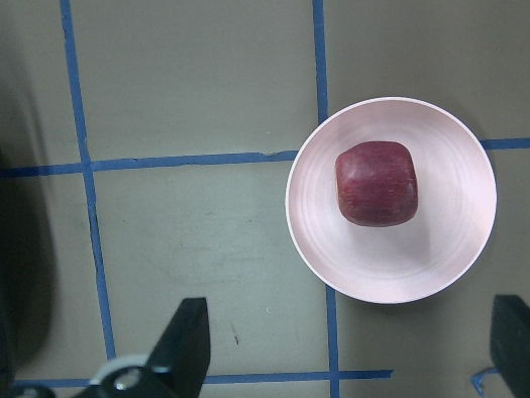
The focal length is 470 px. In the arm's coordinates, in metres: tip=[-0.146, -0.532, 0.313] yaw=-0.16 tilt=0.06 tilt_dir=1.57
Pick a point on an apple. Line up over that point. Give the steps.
Apple: pixel (378, 193)
Where the gripper would land: (338, 198)
Offset right in the picture ≈ 0.033 m
Offset up in the picture ≈ 0.005 m
Picture right, in the arm's axes = (cos(yaw), sin(yaw)) = (cos(-0.16), sin(-0.16)) = (0.987, -0.159)
Picture up, in the arm's axes = (-sin(yaw), cos(yaw)) = (0.159, 0.987)
Move = offset right × picture right + offset up × picture up = 0.033 × (0.987, -0.159) + 0.005 × (0.159, 0.987) = (0.033, 0.000) m
Target = tip + move = (-0.146, -0.532) + (0.033, 0.000) = (-0.113, -0.532) m
Length of the move = √(0.033² + 0.000²) = 0.033 m
Lined up before moving (within 0.02 m)? 0.033 ≥ 0.02, so no
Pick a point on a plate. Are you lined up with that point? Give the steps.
Plate: pixel (404, 262)
Where the gripper would land: (338, 198)
Offset right in the picture ≈ 0.066 m
Offset up in the picture ≈ -0.075 m
Picture right, in the arm's axes = (cos(yaw), sin(yaw)) = (cos(-0.16), sin(-0.16)) = (0.987, -0.159)
Picture up, in the arm's axes = (-sin(yaw), cos(yaw)) = (0.159, 0.987)
Move = offset right × picture right + offset up × picture up = 0.066 × (0.987, -0.159) + (-0.075) × (0.159, 0.987) = (0.053, -0.085) m
Target = tip + move = (-0.146, -0.532) + (0.053, -0.085) = (-0.093, -0.617) m
Length of the move = √(0.053² + (-0.085)²) = 0.100 m
Lined up (within 0.02 m)? 0.100 ≥ 0.02, so no
